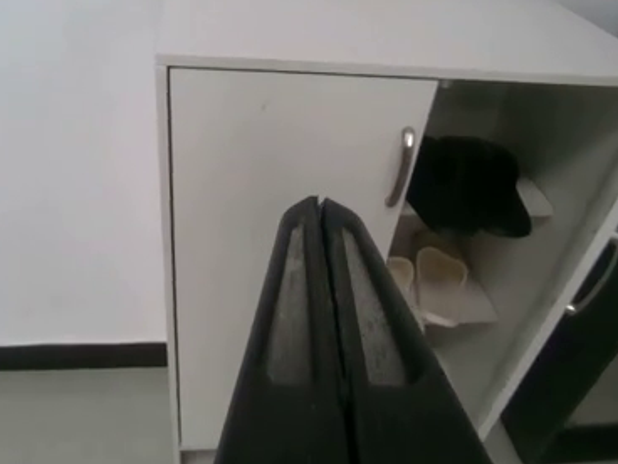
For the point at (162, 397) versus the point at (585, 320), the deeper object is the point at (162, 397).
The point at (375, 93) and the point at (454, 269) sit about 14.3 inches from each other.
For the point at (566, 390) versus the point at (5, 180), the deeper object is the point at (566, 390).
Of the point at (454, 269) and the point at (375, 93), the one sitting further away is the point at (454, 269).
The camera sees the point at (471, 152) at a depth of 22.6 inches.
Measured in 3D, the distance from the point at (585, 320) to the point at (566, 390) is 4.0 inches.
